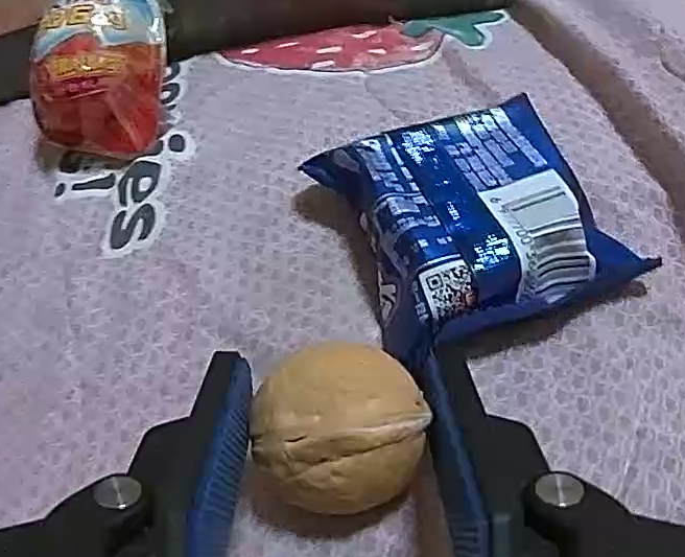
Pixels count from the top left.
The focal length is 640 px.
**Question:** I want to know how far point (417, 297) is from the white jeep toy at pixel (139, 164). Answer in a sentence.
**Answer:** I don't see the white jeep toy anywhere in the frame.

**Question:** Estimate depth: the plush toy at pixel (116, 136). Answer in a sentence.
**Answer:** I can't find the plush toy in this picture.

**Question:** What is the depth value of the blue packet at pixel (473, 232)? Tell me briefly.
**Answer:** Approximately 140 mm.

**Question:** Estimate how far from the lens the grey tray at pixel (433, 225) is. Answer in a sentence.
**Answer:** I don't see a grey tray.

